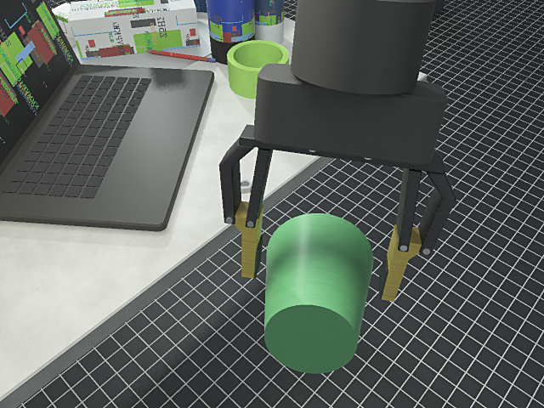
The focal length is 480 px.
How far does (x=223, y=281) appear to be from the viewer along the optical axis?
130.1cm

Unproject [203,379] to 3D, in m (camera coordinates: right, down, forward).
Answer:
(-0.158, 0.404, 1.111)

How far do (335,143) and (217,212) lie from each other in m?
0.307

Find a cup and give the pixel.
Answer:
(315, 291)

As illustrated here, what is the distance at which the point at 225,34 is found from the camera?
76.6 cm

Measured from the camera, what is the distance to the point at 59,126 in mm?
666

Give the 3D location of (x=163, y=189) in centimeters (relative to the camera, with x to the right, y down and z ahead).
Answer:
(-13.0, -1.7, 57.8)

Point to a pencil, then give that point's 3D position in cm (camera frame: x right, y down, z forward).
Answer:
(182,56), at (-15.1, -24.9, 81.4)

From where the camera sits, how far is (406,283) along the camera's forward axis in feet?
4.261

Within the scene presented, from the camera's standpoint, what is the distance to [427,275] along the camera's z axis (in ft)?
4.319

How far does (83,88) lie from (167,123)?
0.544ft

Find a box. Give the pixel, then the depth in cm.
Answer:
(133, 26), 79.6 cm

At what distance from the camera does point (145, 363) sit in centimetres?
113.9

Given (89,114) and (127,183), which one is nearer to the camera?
(127,183)

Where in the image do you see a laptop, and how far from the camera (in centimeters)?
(89, 130), 65.8 centimeters

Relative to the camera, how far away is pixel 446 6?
2511 millimetres

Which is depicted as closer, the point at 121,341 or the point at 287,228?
the point at 287,228

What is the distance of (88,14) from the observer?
30.66 inches

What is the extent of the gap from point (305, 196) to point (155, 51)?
31.68 inches

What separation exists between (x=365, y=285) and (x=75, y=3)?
2.357ft

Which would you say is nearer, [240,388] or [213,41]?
[213,41]
